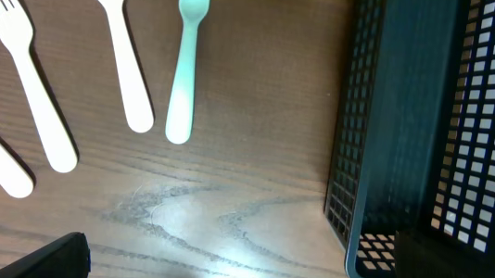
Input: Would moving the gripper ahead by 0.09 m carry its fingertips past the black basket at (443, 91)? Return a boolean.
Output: false
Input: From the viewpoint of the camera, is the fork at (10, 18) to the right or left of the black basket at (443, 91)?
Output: left
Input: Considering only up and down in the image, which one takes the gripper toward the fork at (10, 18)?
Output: up
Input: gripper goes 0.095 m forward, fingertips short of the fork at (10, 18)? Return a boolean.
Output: true
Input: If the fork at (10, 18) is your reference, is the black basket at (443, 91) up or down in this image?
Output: down
